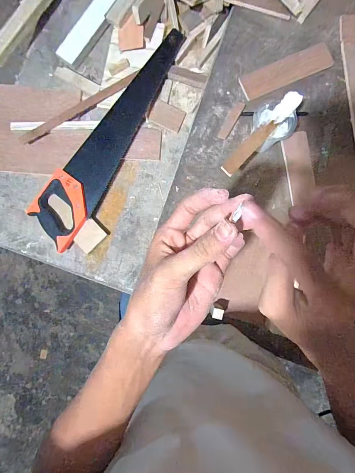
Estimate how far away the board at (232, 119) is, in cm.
54.0
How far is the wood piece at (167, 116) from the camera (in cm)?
59.6
